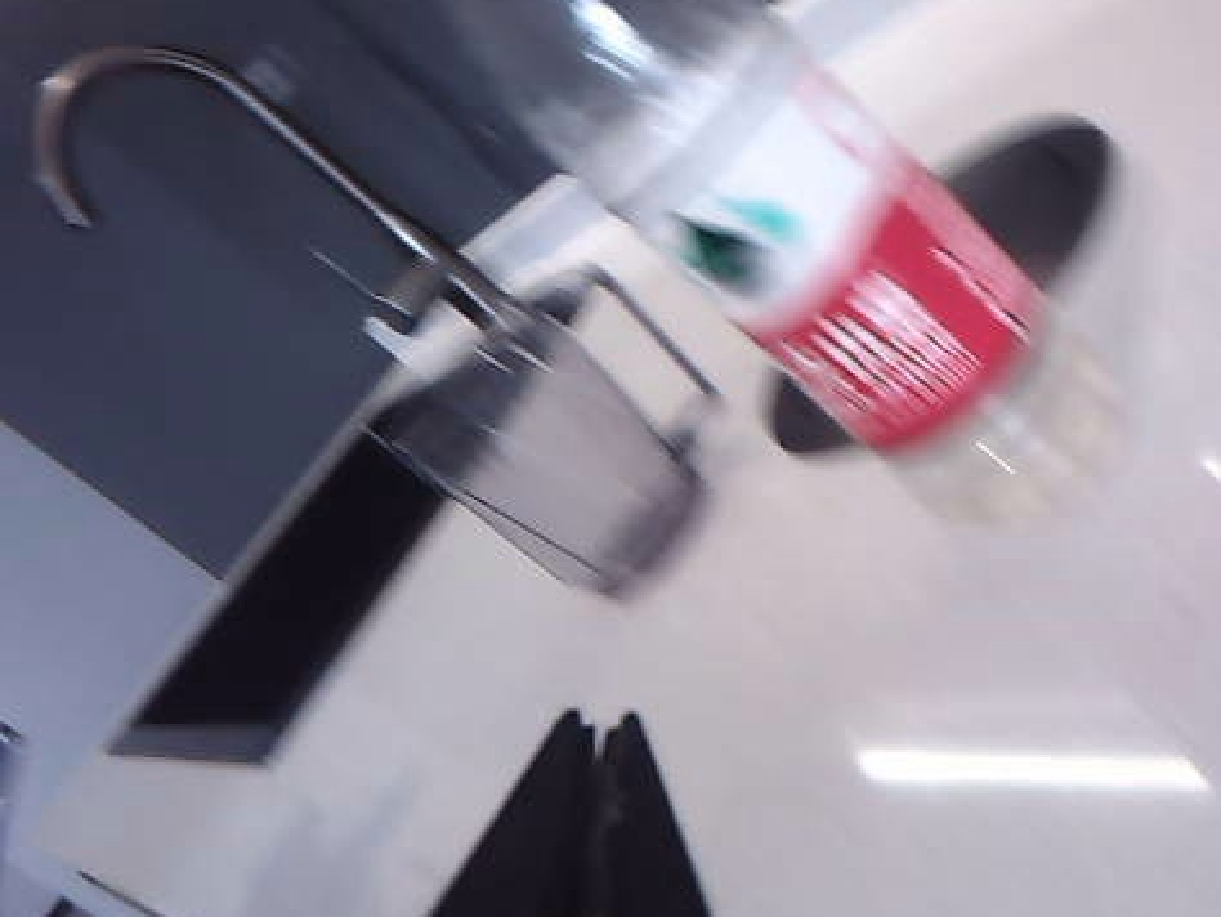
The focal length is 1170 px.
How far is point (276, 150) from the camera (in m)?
1.095
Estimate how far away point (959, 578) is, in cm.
31.7
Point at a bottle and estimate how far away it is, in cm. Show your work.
Pixel: (624, 42)
Opposite edges: (586, 181), (764, 2)
Apparent size = sqrt((764 - 586)^2 + (181 - 2)^2) = 252 px
True size ≈ 5.7 cm
Depth = focal length * true size / apparent size = 1170 * 5.7 / 252 = 26.5 cm
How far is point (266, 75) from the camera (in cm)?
103.7
